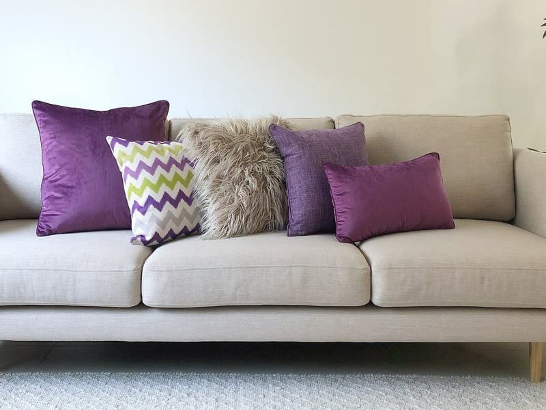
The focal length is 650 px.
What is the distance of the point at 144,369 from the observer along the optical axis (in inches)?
89.2

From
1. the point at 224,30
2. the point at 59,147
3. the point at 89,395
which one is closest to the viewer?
the point at 89,395

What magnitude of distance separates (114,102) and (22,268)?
1674 mm

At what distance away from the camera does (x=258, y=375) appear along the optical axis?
7.31 ft

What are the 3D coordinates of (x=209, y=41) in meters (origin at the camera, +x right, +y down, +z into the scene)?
(-0.34, -0.87, 3.46)

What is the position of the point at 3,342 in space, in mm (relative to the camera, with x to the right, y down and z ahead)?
(-1052, 535, 2499)

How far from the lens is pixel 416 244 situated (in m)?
2.18

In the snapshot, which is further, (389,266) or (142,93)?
(142,93)

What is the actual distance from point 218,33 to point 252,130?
3.85ft

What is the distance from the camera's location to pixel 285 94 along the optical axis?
11.6ft

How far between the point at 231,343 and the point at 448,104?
6.16ft

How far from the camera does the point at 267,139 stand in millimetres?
2494

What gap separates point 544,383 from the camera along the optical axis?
2.23 m

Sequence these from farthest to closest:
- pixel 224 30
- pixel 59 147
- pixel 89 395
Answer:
pixel 224 30 > pixel 59 147 > pixel 89 395

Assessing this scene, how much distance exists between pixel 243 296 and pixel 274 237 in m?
0.35

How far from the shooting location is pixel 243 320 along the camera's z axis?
2066 millimetres

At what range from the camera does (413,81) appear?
356 centimetres

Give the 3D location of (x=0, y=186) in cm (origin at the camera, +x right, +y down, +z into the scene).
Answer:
(-112, -7, 263)

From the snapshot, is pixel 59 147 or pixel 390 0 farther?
pixel 390 0

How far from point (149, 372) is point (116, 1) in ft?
6.78

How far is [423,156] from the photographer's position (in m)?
2.51

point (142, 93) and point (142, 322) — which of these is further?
point (142, 93)

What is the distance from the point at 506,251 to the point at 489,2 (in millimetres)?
1882
